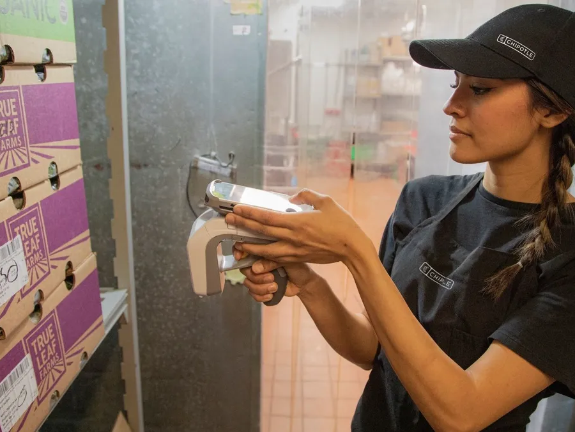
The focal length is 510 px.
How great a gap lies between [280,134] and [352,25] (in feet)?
1.29

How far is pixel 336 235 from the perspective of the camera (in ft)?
2.54

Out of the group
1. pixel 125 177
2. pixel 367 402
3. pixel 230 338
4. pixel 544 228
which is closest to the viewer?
pixel 544 228

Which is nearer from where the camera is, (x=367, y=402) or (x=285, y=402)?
(x=367, y=402)

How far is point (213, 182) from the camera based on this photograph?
0.85 m

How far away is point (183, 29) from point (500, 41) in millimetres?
997

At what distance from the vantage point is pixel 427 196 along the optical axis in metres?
1.05

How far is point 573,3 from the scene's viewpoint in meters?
1.58

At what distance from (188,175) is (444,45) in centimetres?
97

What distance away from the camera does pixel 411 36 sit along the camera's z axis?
1548mm

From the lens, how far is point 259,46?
153 cm

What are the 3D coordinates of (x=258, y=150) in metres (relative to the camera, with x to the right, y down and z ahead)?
(-0.09, -0.21, 1.61)

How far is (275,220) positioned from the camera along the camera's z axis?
2.52 feet

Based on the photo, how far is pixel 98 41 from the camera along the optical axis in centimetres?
141

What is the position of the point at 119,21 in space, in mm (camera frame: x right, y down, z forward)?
(-443, -513, 1340)

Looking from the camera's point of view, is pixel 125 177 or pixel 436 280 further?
pixel 125 177

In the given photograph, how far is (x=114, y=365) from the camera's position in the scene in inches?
61.0

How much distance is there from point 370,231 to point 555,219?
874 millimetres

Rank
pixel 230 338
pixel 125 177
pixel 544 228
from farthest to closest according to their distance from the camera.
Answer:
1. pixel 230 338
2. pixel 125 177
3. pixel 544 228

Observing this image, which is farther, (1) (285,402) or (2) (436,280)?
(1) (285,402)

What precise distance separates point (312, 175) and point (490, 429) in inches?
38.7

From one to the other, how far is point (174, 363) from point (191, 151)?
748mm

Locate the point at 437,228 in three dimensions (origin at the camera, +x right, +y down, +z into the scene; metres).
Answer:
(0.29, 0.02, 0.97)
